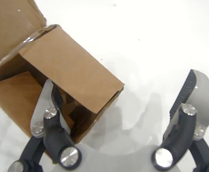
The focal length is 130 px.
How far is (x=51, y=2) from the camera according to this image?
0.275 metres

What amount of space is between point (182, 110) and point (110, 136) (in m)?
0.115

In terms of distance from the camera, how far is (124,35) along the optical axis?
227 mm

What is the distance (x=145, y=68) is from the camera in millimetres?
201

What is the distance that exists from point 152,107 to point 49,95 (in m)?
0.137

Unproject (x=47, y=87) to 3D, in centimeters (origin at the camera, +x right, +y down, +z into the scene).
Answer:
(-4.5, 0.1, 10.7)

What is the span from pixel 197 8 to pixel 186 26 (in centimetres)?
6.7

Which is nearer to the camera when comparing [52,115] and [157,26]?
[52,115]

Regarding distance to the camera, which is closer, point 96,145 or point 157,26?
point 96,145

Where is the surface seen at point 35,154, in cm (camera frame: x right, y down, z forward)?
(-3.9, 3.9, 7.7)

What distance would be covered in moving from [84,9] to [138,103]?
0.220 metres

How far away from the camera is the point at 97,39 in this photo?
22.8 centimetres

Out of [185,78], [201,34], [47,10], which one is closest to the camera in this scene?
[185,78]

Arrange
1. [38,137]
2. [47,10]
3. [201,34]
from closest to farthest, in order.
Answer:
[38,137] → [201,34] → [47,10]

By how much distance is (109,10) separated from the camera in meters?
0.253

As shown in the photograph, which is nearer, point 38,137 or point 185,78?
point 38,137

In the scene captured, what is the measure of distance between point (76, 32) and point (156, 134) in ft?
0.699

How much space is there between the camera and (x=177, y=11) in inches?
9.52

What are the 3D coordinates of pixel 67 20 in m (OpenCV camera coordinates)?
(-0.073, -0.133, 0.251)

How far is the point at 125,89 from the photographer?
0.628 ft

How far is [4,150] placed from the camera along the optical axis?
0.176 metres

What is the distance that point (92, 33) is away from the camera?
0.234m

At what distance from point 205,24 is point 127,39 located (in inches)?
6.37
